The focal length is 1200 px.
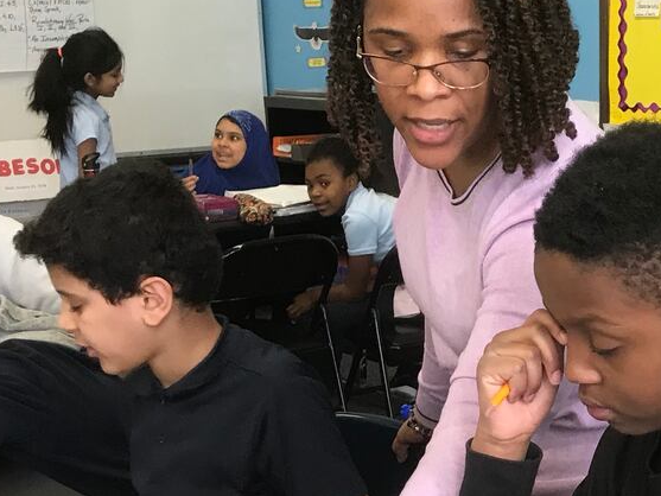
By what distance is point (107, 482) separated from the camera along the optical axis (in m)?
2.01

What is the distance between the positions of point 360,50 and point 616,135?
45 centimetres

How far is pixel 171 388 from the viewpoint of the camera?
1612mm

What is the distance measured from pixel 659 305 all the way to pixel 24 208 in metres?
5.05

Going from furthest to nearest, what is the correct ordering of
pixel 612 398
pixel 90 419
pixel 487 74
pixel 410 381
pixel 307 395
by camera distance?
pixel 410 381
pixel 90 419
pixel 307 395
pixel 487 74
pixel 612 398

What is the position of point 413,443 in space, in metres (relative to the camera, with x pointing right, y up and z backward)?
(0.11, -0.26, -1.60)

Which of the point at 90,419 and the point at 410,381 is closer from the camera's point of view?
the point at 90,419

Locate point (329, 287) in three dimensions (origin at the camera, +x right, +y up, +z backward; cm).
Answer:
(0, -13, -403)

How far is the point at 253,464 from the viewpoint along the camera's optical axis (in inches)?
61.8

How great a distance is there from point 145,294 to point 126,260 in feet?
0.16

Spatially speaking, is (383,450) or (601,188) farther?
(383,450)

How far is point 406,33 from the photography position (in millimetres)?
1232

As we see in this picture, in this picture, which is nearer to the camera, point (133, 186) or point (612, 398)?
point (612, 398)

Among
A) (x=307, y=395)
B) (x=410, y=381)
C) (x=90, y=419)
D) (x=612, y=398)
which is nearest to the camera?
(x=612, y=398)

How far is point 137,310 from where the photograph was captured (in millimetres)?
1611

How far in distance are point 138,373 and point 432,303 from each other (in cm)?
49

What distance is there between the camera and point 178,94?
20.0 feet

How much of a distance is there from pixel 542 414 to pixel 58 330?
140 centimetres

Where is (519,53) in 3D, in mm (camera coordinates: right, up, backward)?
(191, 198, -1211)

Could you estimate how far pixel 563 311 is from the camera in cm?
102

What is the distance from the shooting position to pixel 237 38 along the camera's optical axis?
20.5 feet

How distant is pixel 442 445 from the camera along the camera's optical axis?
1116 millimetres

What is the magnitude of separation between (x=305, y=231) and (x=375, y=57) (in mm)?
3047
